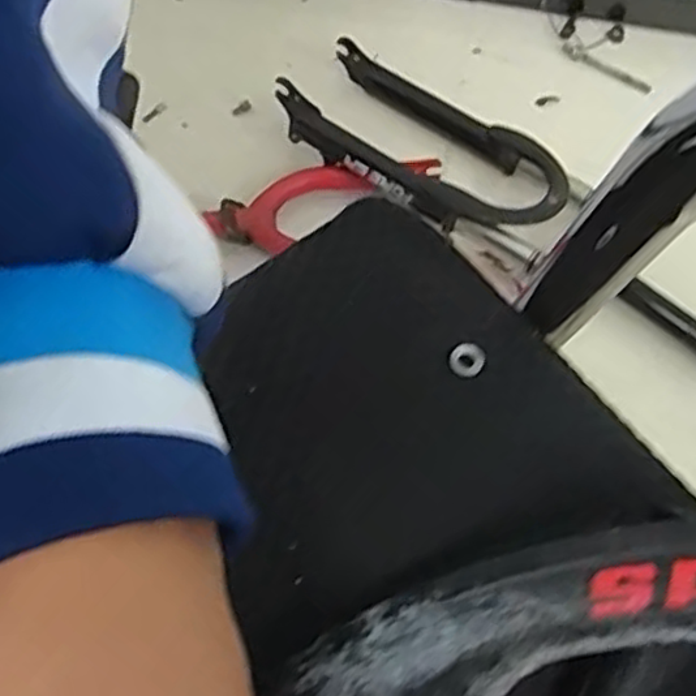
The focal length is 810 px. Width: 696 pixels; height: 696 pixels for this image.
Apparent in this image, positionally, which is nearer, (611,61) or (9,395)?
(9,395)

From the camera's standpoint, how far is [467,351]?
11.51 inches

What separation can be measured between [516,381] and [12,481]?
0.613ft

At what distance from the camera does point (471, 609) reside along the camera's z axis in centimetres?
22.9

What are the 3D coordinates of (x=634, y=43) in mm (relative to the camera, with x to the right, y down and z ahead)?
(340, -359, 970)

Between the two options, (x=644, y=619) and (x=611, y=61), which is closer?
(x=644, y=619)

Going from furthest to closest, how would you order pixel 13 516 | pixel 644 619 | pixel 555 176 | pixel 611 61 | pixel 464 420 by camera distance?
1. pixel 611 61
2. pixel 555 176
3. pixel 464 420
4. pixel 644 619
5. pixel 13 516

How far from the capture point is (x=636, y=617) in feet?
0.699

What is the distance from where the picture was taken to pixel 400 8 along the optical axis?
0.994 meters

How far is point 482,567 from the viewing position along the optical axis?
0.232 meters

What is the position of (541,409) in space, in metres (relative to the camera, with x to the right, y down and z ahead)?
(0.069, 0.022, 0.284)

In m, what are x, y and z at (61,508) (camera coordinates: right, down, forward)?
(-0.052, 0.030, 0.150)

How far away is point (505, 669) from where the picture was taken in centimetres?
21.8

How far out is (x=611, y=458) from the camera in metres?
0.273

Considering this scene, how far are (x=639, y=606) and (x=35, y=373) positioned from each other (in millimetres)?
164

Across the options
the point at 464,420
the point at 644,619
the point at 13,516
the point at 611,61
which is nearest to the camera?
the point at 13,516

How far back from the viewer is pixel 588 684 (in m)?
0.235

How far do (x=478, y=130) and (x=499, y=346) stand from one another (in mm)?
627

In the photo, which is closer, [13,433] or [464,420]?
[13,433]

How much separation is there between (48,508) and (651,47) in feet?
3.226

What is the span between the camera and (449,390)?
28.7 cm

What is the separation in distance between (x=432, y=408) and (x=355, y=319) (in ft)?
0.146
